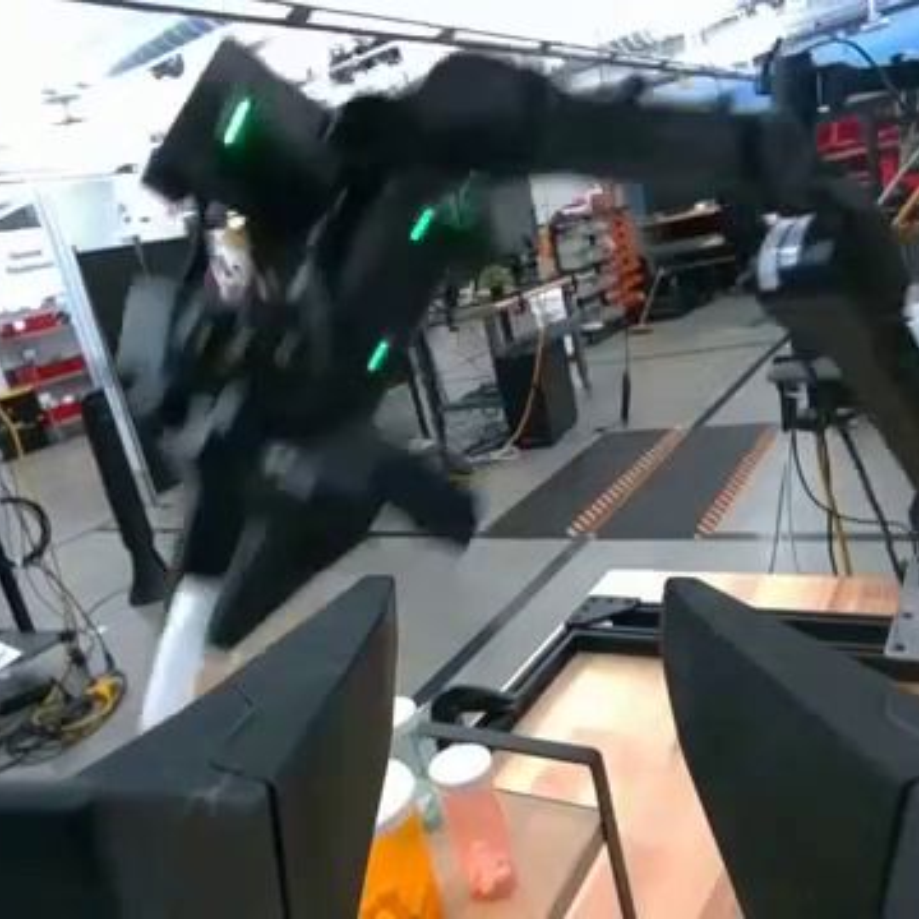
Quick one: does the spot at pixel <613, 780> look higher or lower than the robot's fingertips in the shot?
lower
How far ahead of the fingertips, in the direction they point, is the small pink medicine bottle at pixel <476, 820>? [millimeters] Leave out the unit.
175
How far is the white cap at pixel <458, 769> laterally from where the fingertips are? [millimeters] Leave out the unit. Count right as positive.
-10
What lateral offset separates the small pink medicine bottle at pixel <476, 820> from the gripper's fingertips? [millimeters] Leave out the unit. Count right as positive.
-3
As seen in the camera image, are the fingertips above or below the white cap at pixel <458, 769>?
above
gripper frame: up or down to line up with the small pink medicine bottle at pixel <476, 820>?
down
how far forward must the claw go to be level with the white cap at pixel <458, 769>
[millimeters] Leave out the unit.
181
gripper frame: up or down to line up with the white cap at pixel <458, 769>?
down
